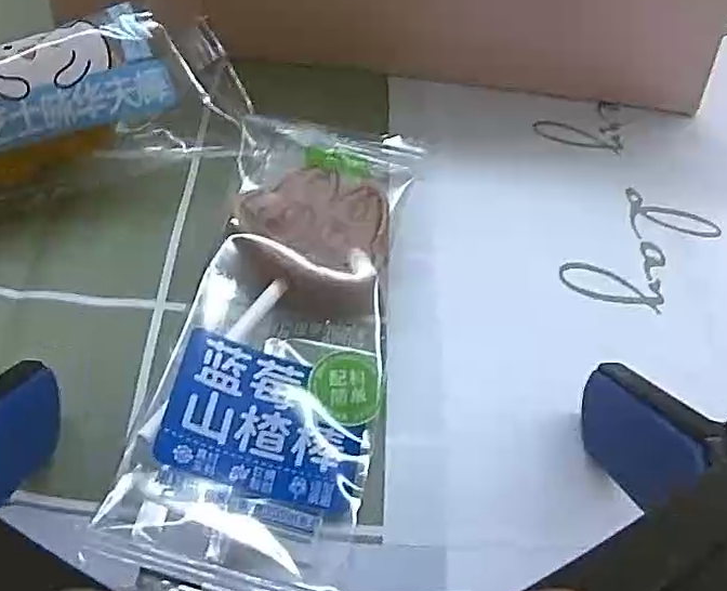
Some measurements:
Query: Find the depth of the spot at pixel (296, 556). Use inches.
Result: 5.4 inches
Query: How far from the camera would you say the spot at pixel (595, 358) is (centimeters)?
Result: 17.0 centimeters
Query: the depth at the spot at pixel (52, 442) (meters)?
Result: 0.132 meters
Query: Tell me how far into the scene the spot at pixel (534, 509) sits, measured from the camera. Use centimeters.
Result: 14.6 centimeters
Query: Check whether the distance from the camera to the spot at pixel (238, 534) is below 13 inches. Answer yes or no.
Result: yes
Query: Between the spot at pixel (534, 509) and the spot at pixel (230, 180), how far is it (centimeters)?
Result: 10.8 centimeters
